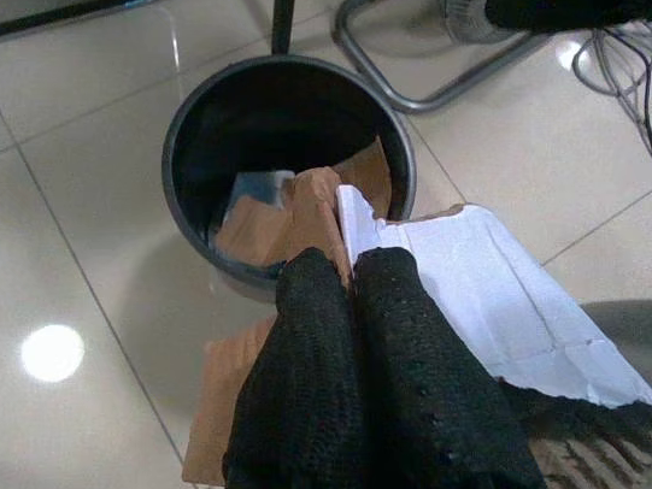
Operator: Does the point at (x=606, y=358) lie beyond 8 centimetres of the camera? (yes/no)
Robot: Yes.
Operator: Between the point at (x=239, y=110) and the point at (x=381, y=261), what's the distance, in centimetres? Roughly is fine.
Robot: About 51 centimetres apart.
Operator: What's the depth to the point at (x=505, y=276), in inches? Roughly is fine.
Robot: Roughly 5 inches from the viewpoint.
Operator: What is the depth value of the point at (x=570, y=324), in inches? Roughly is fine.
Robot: I'd estimate 4 inches.
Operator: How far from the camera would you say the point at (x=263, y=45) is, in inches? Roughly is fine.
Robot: 32 inches, roughly.
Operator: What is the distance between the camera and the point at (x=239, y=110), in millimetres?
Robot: About 568 millimetres.
